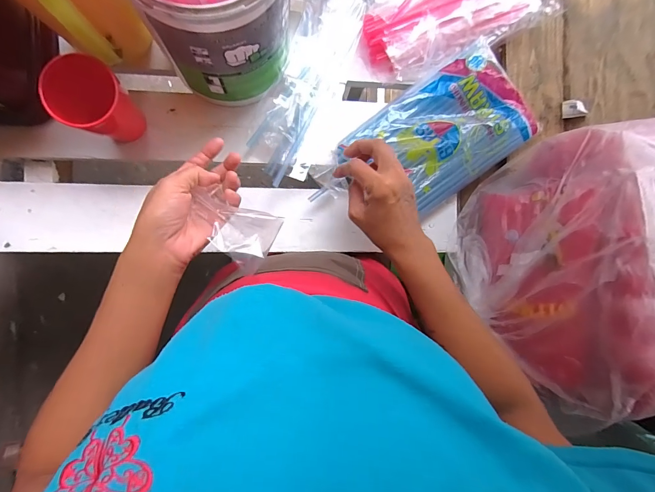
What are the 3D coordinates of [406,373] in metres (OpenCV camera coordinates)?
(0.045, 0.073, 0.195)

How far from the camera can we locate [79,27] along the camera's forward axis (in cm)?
32.3

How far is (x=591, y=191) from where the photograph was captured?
39.7 centimetres

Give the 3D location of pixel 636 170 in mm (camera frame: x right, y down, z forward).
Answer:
(350, -86, 386)

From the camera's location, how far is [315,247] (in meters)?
0.504

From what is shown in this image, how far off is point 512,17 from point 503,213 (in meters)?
0.299

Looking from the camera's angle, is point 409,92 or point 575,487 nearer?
point 575,487

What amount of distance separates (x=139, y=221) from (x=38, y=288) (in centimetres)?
108.4

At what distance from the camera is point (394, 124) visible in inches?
18.85

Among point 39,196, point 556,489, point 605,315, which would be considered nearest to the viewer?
point 556,489

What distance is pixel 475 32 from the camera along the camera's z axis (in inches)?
20.34

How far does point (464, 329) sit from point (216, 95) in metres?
0.416

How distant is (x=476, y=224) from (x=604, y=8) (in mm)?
428

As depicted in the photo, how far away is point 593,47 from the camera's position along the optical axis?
559 millimetres

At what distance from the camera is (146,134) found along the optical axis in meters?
0.469

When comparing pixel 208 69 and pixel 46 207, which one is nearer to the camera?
pixel 208 69

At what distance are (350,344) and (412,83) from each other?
1.407 ft

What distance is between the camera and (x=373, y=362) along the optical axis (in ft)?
0.647

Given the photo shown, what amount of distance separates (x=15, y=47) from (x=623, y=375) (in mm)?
774

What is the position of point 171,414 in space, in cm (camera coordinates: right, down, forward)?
(-7.7, 8.3, 16.8)

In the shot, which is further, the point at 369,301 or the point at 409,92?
the point at 409,92

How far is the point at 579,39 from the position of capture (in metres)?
0.558

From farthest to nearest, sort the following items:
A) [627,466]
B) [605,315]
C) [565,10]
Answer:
[565,10], [605,315], [627,466]
